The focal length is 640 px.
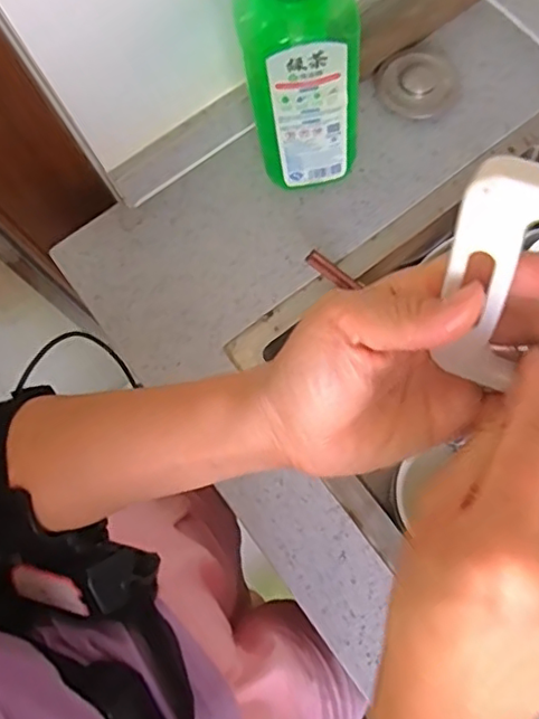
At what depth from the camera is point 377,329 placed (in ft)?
0.80

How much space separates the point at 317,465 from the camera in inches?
11.42

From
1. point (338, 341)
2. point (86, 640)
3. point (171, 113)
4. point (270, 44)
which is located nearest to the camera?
point (338, 341)

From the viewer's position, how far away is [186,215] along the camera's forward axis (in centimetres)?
62.8

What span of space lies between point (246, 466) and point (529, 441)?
0.448ft

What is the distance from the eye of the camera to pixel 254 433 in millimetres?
287

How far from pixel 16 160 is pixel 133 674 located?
0.47 metres

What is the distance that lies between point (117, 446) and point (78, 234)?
37.5 centimetres

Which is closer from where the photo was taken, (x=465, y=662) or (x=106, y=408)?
(x=465, y=662)

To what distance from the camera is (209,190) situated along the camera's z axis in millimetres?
634

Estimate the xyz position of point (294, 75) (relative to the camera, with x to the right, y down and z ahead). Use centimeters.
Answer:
(1.9, -21.2, 46.6)

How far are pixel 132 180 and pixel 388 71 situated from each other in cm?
28.7

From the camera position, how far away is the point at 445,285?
23.7 cm

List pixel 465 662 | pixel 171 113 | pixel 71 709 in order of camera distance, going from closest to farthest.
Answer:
pixel 465 662 → pixel 71 709 → pixel 171 113

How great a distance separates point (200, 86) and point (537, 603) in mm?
528

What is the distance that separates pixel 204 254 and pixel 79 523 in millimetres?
336

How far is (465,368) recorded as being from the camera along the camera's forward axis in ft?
0.88

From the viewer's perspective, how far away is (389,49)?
0.63 m

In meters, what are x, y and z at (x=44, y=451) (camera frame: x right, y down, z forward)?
(-0.105, 0.042, 0.314)

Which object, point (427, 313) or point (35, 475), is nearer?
point (427, 313)

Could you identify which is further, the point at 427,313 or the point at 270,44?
the point at 270,44

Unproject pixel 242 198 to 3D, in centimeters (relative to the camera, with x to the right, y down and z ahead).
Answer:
(-2.6, -15.9, 62.7)

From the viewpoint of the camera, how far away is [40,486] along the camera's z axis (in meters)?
0.32
